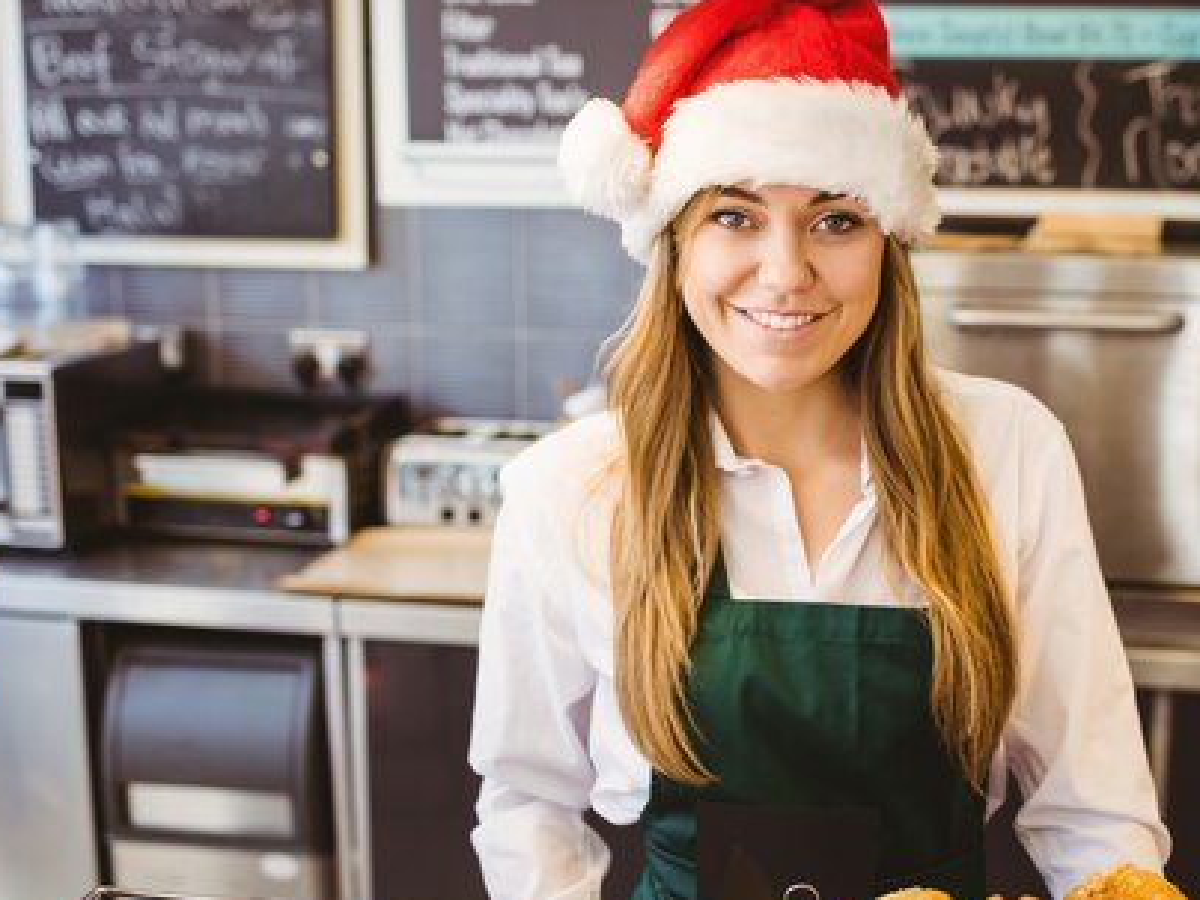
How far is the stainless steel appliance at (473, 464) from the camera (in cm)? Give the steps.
Edge pixels: (384, 519), (553, 423)
True size ≈ 35.1 cm
Apparent size = sqrt((553 - 384)^2 + (519 - 423)^2) = 194 px
Focal length ≈ 1780 px
Distance = focal length * true size / apparent size = 1780 * 35.1 / 194 = 322.1 cm
